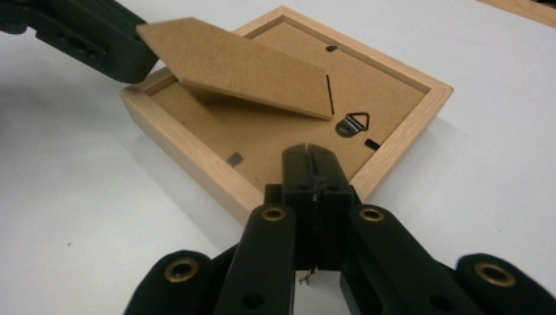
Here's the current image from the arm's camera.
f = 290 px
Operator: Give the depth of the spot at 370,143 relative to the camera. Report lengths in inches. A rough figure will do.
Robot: 5
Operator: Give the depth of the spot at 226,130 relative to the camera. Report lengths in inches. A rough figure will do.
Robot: 5
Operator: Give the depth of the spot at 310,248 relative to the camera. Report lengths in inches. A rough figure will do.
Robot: 3
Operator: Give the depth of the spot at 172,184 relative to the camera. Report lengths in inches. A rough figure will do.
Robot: 6
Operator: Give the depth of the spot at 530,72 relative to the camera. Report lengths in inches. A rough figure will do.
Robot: 8
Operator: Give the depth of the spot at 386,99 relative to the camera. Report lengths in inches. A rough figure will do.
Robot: 6
